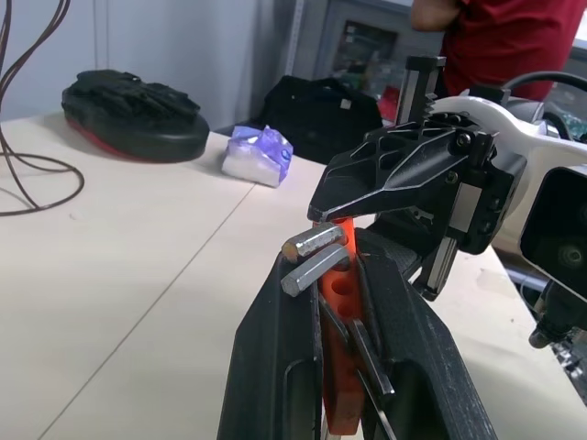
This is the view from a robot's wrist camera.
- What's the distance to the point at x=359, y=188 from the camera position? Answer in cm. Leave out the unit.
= 9.4
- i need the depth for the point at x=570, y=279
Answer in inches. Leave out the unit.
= 5.1
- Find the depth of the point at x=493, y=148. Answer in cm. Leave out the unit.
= 13.4
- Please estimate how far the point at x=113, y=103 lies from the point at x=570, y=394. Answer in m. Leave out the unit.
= 0.657
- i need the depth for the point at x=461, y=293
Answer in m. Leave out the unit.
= 0.437
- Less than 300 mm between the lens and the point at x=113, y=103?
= no
